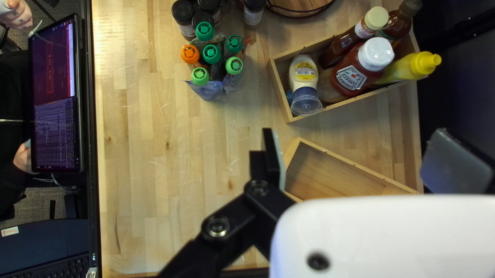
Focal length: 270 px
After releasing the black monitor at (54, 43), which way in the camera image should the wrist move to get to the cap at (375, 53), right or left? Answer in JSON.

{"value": "right"}

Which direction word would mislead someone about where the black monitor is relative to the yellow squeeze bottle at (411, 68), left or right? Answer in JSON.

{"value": "right"}

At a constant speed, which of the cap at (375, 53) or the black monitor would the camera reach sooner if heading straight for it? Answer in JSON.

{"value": "the cap"}

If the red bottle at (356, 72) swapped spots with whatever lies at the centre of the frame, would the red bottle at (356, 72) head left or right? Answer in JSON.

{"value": "left"}

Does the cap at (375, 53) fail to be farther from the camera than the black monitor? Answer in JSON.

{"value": "yes"}

